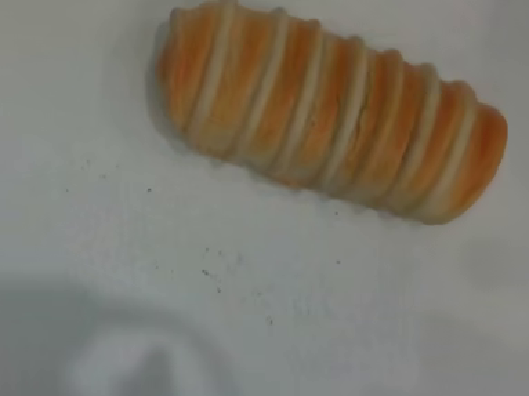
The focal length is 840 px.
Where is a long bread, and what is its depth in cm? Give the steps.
Location: (332, 108)
Endpoints: (160, 51), (495, 176)
Apparent size = sqrt((495 - 160)^2 + (176 - 51)^2) = 358 px
Physical size: about 13.4 cm
Depth = focal length * physical size / apparent size = 840 * 13.4 / 358 = 31.4 cm
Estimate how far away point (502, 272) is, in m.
0.352
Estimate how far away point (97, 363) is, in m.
0.317
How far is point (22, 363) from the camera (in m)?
0.312
